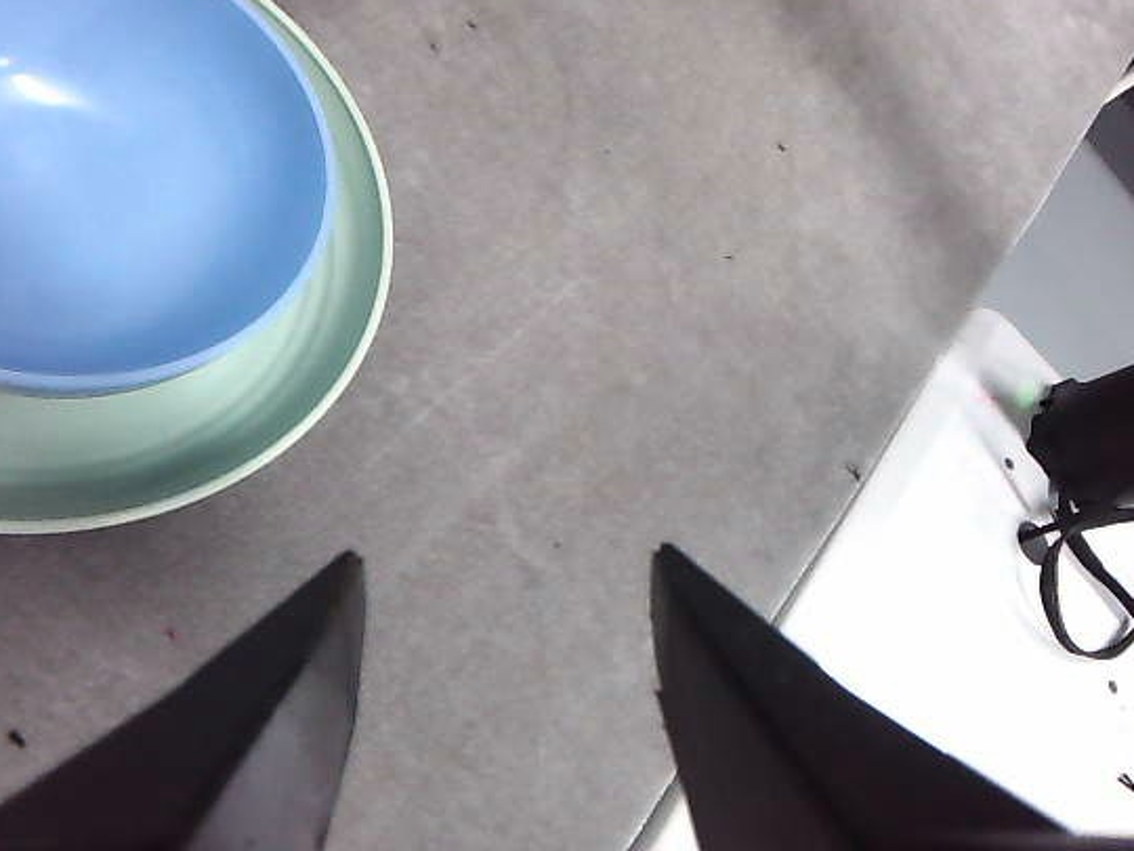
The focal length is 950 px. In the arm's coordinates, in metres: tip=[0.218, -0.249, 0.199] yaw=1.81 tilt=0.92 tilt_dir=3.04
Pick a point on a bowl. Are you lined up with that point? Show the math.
Bowl: at (55, 160)
Where the gripper would land if lowered vertically: (256, 733)
Offset right in the picture ≈ -0.084 m
Offset up in the picture ≈ 0.155 m
Picture right, in the arm's axes = (cos(yaw), sin(yaw)) = (cos(1.81), sin(1.81)) = (-0.237, 0.972)
Picture up, in the arm's axes = (-sin(yaw), cos(yaw)) = (-0.972, -0.237)
Move = offset right × picture right + offset up × picture up = -0.084 × (-0.237, 0.972) + 0.155 × (-0.972, -0.237) = (-0.131, -0.118) m
New position = tip + move = (0.218, -0.249) + (-0.131, -0.118) = (0.087, -0.367) m
Distance to move = √((-0.131)² + (-0.118)²) = 0.176 m
Lined up (within 0.02 m)? 0.176 ≥ 0.02, so no
